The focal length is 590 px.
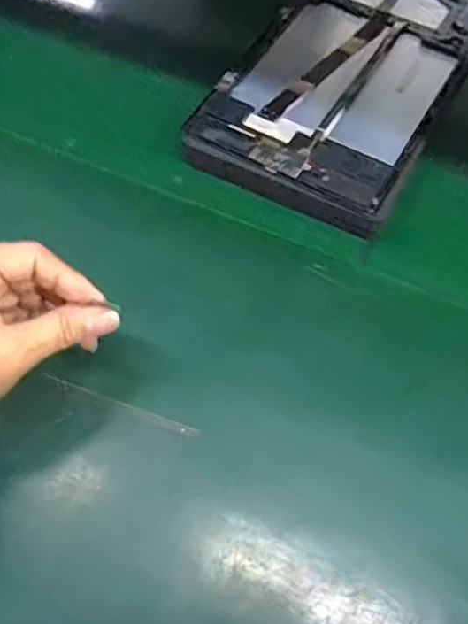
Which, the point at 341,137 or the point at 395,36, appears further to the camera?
the point at 395,36

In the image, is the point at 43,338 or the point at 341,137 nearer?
the point at 43,338

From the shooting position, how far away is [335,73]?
444mm

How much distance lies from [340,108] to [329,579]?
12.17 inches

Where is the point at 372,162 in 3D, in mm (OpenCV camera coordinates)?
(94, -101, 401)

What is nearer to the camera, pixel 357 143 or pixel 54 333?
pixel 54 333

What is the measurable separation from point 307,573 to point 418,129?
30.2 cm

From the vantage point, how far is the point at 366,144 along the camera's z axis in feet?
1.339

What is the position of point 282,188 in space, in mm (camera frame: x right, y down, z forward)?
(33, -83, 399)

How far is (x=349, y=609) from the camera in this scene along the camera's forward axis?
0.302 meters

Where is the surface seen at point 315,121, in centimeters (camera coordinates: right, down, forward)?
(5.8, -13.5, 41.9)

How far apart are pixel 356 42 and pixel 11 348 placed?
1.158 ft

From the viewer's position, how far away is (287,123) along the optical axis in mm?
418

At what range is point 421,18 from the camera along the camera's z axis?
47.3cm

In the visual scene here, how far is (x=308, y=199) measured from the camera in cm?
39.6

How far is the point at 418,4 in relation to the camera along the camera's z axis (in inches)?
18.98

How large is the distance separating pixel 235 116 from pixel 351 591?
31.1 cm

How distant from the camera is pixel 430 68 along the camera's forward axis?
1.469 feet

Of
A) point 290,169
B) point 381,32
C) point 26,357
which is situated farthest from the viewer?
point 381,32

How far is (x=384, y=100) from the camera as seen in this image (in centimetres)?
43.2

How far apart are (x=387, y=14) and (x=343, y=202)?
19.4 cm

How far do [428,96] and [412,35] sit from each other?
68mm

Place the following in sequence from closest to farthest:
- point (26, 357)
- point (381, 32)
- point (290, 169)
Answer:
point (26, 357), point (290, 169), point (381, 32)
